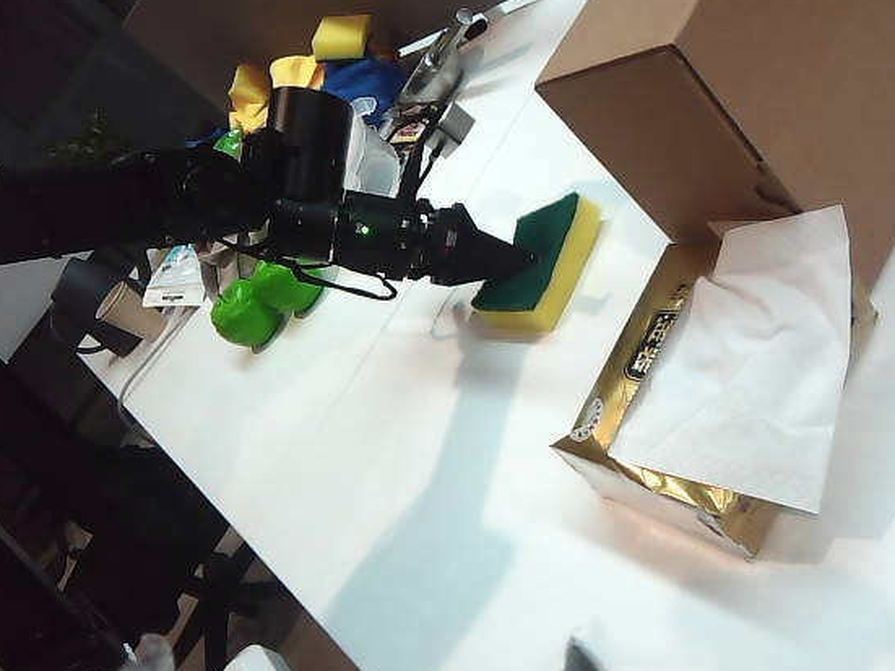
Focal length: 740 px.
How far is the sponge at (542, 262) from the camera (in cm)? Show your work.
True span ≈ 10.9 cm
Endpoints: (506, 327), (580, 197)
Span in the image = √((580 - 506)² + (327 - 197)²) = 150 px
Depth = focal length × true span / span in the image = 740 × 10.9 / 150 = 53.8 cm
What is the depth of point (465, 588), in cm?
45.1
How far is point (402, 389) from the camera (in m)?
0.63
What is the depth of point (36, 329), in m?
3.45
